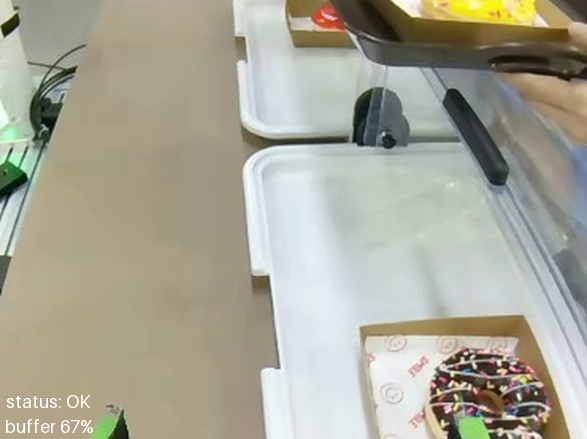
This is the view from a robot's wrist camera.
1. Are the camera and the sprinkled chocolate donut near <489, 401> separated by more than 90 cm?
No
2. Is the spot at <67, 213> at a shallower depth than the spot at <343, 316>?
No
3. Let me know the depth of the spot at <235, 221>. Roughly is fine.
57 cm
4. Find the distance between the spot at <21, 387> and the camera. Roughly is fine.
42 cm
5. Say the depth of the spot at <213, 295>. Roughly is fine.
50 cm
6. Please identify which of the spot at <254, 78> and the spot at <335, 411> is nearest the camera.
The spot at <335, 411>
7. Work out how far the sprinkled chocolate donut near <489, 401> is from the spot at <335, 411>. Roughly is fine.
11 cm
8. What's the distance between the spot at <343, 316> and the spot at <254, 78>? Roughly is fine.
40 cm
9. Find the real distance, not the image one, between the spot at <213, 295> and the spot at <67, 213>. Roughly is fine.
20 cm
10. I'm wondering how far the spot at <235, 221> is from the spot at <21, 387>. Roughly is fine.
26 cm
